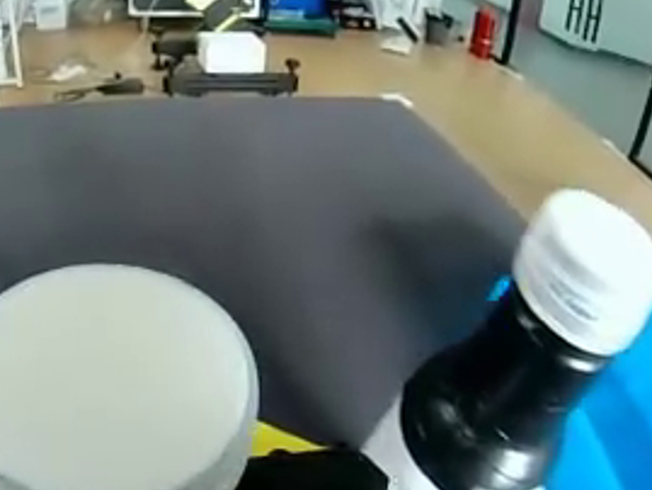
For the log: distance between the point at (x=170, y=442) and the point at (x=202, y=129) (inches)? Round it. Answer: 20 inches.
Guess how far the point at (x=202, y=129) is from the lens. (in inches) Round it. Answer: 21 inches.
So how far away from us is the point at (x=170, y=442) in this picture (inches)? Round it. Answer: 3 inches.
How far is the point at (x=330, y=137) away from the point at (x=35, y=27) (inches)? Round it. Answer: 145 inches.
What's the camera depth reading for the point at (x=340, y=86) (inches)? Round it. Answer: 117 inches.
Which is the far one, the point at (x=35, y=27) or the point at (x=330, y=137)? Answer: The point at (x=35, y=27).
